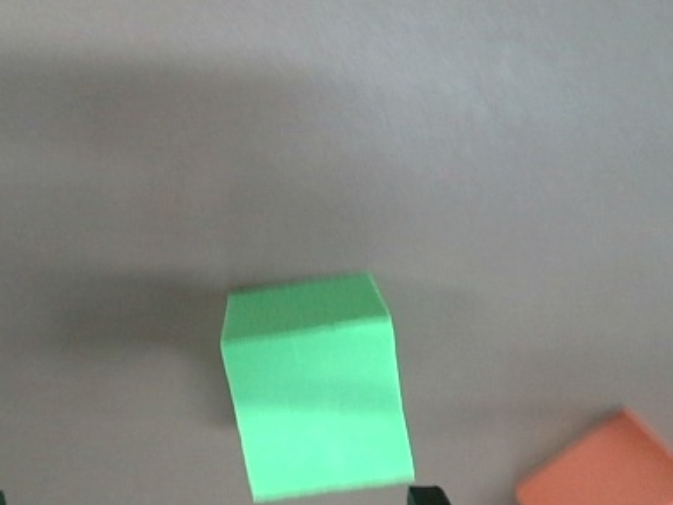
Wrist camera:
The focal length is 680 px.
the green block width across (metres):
0.059
